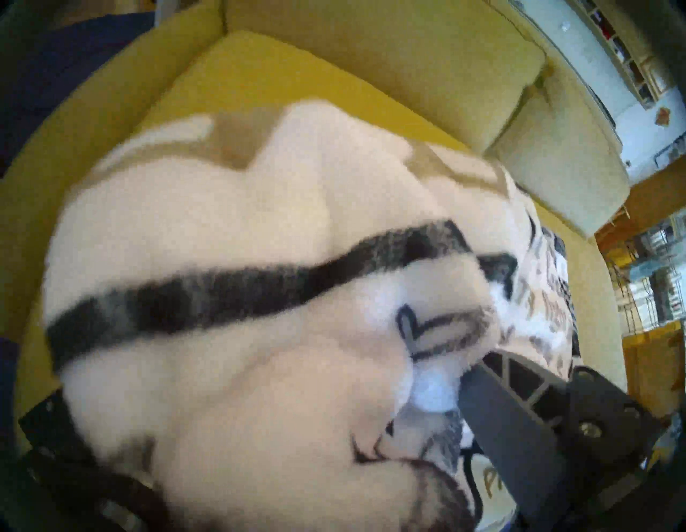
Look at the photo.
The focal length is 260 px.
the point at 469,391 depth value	3in.
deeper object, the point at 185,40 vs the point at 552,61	The point at 552,61.
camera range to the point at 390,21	15in.
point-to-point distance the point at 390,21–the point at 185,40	14in.
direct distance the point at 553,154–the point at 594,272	13in.
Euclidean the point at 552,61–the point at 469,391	32in.
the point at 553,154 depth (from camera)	23in.
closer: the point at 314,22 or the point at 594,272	The point at 314,22.
